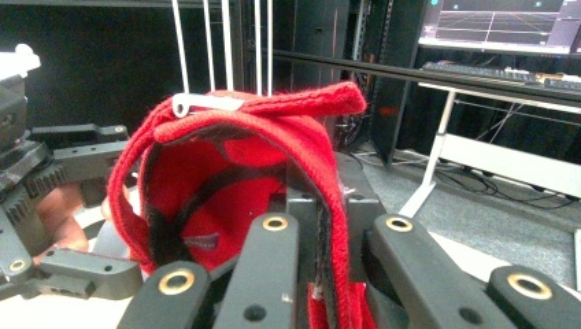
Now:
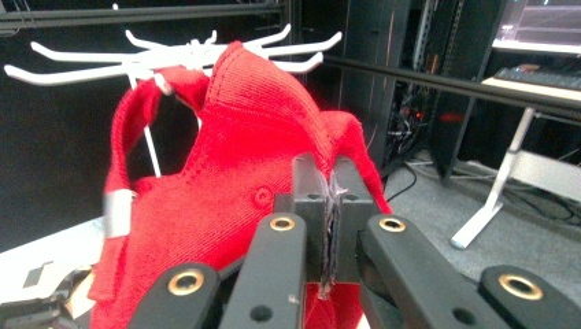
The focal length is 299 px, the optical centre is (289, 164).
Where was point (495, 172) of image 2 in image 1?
[426, 156]
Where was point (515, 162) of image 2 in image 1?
[443, 143]
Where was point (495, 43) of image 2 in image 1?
[420, 40]
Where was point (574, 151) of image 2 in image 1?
[486, 132]
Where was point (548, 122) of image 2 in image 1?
[465, 108]
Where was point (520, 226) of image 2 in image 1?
[450, 200]
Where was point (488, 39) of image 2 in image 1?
[415, 37]
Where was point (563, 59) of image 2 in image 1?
[472, 54]
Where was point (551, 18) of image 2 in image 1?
[461, 20]
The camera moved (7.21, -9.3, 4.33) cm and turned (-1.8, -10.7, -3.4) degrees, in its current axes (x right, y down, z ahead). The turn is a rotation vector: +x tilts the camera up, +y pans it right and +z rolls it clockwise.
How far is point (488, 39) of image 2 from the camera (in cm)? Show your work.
Match in image 1: (415, 37)
Lens distortion: small
With the camera's turn undone = (415, 37) rotated by (1.8, 10.7, 3.4) degrees = (499, 22)
Parallax in y = 22 - 39 = -17 px
Pixels from centre = 22 - 164 = -142 px
Depth = (focal length × move down - pixels from centre × move ahead) / parallax = (299 × (-9.3) - (-142) × 4.33) / (-17) = (-2780.7 - (-614.86)) / (-17) = -2165.84 / (-17) = 127.4 cm
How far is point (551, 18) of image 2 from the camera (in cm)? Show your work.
Match in image 1: (461, 20)
Lens distortion: small
With the camera's turn undone = (461, 20) rotated by (1.8, 10.7, 3.4) degrees = (560, 0)
Parallax in y = 0 - 18 = -18 px
Pixels from centre = 0 - 164 = -164 px
Depth = (focal length × move down - pixels from centre × move ahead) / parallax = (299 × (-9.3) - (-164) × 4.33) / (-18) = (-2780.7 - (-710.12)) / (-18) = -2070.58 / (-18) = 115.0 cm
